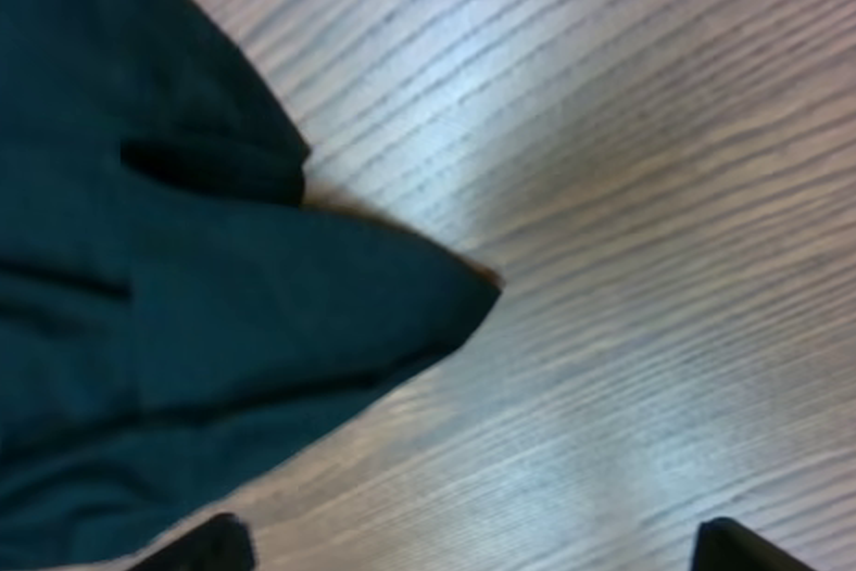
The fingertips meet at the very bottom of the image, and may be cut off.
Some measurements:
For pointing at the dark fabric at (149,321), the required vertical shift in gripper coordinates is down.
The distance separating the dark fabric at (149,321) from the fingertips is 9.8 in.
